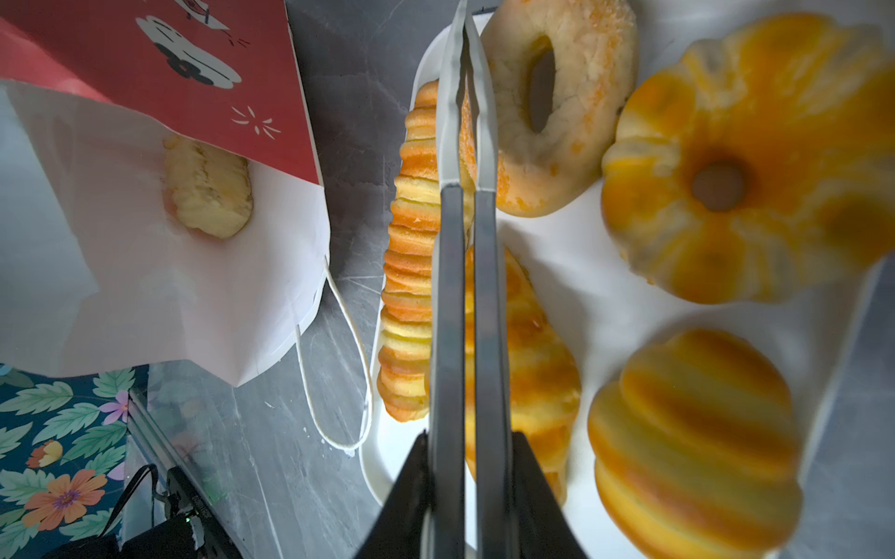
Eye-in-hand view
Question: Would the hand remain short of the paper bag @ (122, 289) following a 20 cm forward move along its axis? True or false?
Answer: false

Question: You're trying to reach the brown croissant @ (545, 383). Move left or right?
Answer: right

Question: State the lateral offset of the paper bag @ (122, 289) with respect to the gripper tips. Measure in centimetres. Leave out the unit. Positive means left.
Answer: 22.4

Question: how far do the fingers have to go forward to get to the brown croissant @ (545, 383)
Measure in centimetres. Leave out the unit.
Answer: 4.1

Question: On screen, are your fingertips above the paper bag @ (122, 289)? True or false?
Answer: false

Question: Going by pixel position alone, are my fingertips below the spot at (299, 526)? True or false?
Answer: false

